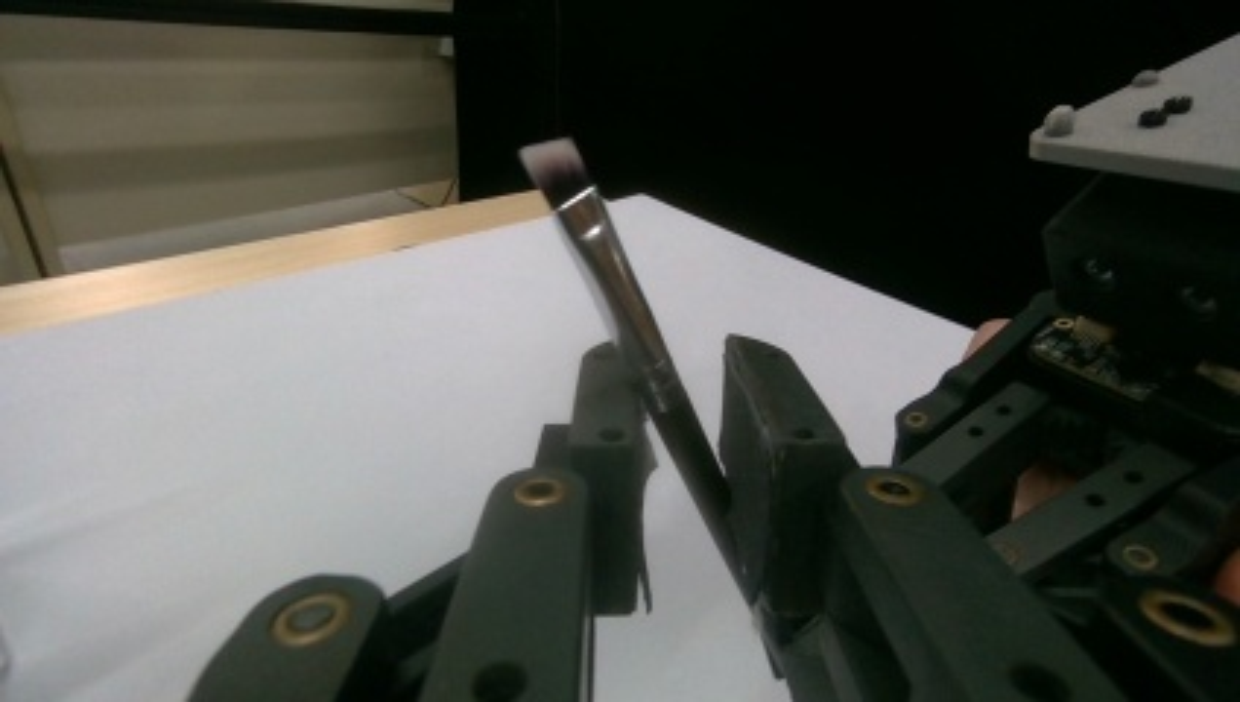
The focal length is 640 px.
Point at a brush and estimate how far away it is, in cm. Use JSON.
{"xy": [554, 165], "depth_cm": 7.3}
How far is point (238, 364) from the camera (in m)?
0.317
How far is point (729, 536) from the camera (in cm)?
9.2
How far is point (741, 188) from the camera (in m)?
1.151
